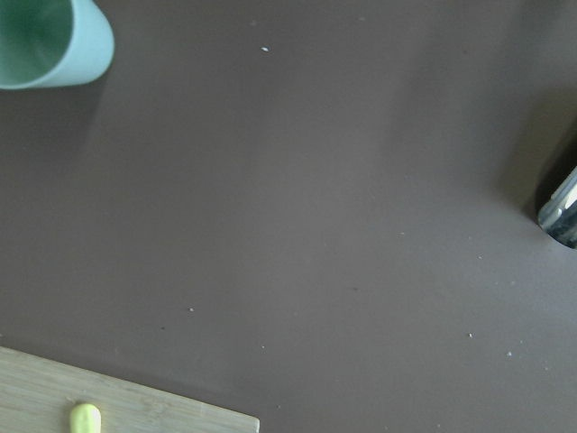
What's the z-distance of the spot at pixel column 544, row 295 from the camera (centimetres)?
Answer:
34.3 cm
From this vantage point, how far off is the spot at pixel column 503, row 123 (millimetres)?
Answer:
312 mm
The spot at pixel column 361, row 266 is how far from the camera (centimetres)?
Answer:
33.0 cm
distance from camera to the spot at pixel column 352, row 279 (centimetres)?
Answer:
33.2 cm
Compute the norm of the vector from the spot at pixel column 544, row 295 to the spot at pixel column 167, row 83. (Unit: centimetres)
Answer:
34.0 cm
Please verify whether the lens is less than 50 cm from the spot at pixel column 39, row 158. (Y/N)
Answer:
Y
